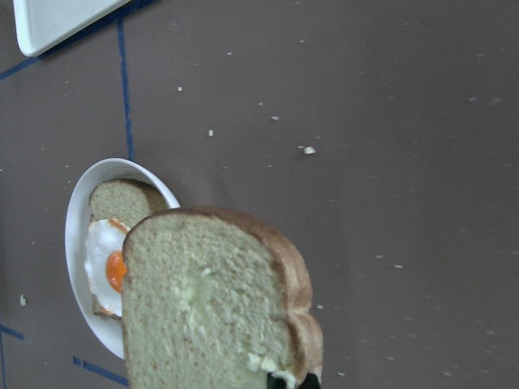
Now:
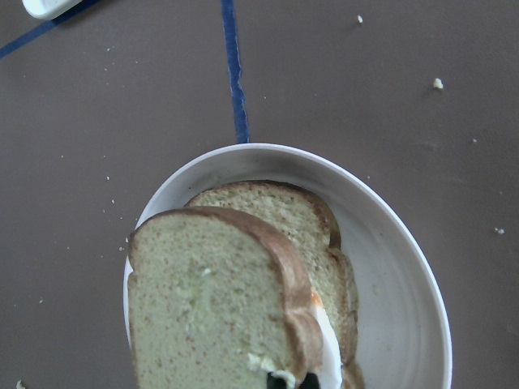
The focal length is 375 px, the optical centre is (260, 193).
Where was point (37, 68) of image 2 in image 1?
[30, 87]
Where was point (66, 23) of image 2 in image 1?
[46, 59]
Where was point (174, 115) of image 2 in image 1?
[98, 131]
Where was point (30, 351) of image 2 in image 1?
[27, 276]
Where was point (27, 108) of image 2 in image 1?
[24, 113]
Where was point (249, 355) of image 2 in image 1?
moved
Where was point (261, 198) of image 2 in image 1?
[124, 190]
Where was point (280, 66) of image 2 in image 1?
[147, 109]
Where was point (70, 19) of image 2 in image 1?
[47, 57]
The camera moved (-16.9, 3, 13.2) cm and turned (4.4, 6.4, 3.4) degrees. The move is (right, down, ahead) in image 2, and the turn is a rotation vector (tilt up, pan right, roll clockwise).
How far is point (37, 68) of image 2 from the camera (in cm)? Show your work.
Same point in image 1: (30, 87)
Lens distortion: small
Corrected for the turn = (30, 87) rotated by (-4.4, -6.4, -3.4) degrees = (-33, 126)
Shift in x = -33 - 37 = -70 px
Pixels from centre = -33 - 260 = -293 px
Depth = (focal length * move right - pixels from centre * move ahead) / shift = (375 * (-16.9) - (-293) * 13.2) / (-70) = (-6337.5 - (-3867.6)) / (-70) = -2469.9 / (-70) = 35.3 cm
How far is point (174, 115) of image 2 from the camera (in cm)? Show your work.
Same point in image 1: (98, 131)
Lens distortion: small
Corrected for the turn = (98, 131) rotated by (-4.4, -6.4, -3.4) degrees = (45, 169)
Shift in x = 45 - 174 = -129 px
Pixels from centre = 45 - 260 = -215 px
Depth = (focal length * move right - pixels from centre * move ahead) / shift = (375 * (-16.9) - (-215) * 13.2) / (-129) = (-6337.5 - (-2838)) / (-129) = -3499.5 / (-129) = 27.1 cm
